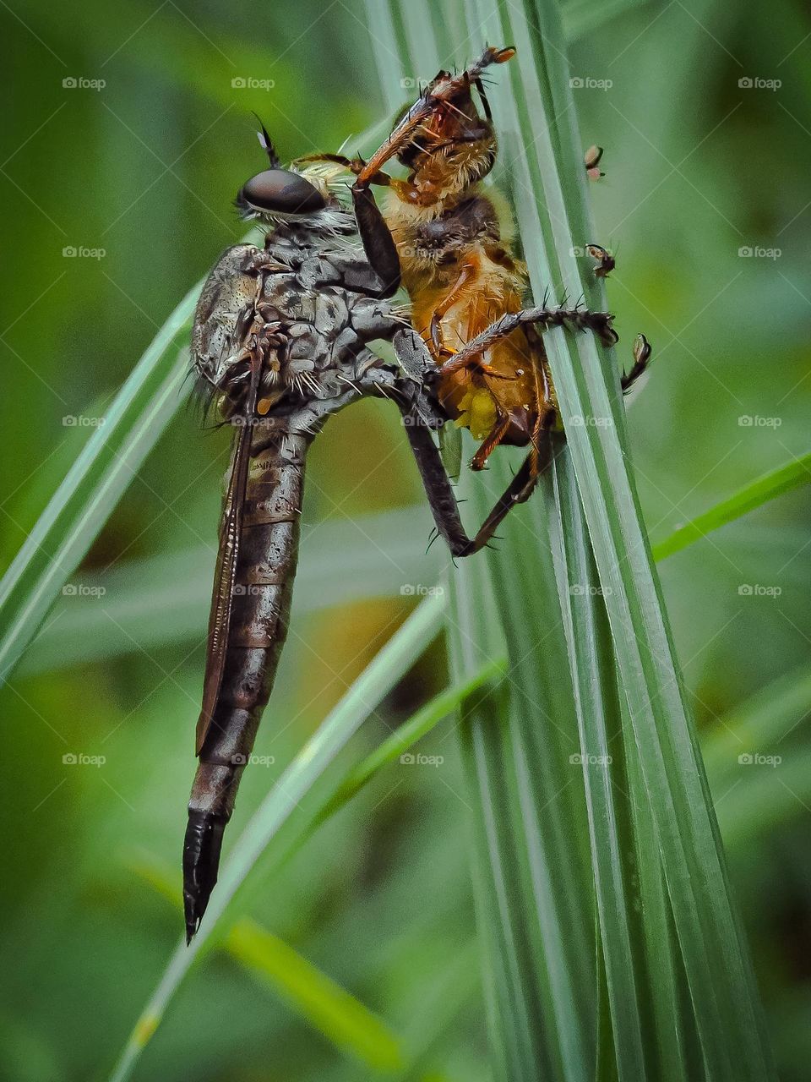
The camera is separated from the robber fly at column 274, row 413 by 3.8 cm.
